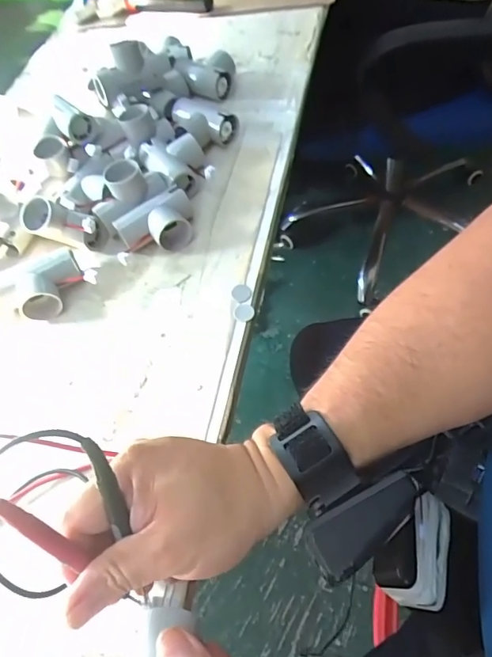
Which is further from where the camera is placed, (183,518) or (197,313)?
(197,313)

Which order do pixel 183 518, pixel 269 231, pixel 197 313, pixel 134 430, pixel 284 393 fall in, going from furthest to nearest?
1. pixel 284 393
2. pixel 269 231
3. pixel 197 313
4. pixel 134 430
5. pixel 183 518

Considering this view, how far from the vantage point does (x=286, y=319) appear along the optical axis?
1.314m

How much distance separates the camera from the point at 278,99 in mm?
570

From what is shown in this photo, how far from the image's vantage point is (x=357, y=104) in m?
0.856

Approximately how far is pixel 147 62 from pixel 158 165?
0.461ft

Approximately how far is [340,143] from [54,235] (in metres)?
0.667

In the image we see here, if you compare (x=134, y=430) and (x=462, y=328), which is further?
(x=134, y=430)

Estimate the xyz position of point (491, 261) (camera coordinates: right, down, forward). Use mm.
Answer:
(140, -38, 269)

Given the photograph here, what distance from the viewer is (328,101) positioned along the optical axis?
845mm

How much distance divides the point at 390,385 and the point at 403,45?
2.199ft

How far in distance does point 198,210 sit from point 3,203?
0.650ft

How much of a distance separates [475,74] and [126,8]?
600 millimetres

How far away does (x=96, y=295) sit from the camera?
0.445 meters

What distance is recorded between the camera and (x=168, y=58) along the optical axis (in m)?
0.602

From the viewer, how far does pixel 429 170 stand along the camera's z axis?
1.334m

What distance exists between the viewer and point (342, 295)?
132.9cm

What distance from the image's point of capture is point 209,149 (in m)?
0.527

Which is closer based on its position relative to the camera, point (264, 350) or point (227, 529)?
point (227, 529)

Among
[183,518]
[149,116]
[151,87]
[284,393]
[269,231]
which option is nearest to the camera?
[183,518]

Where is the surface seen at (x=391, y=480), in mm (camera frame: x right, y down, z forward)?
(84, 88, 272)

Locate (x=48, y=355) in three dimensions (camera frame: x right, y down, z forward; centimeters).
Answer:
(-17.3, 2.3, 41.5)

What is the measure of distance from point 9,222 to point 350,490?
1.364 feet
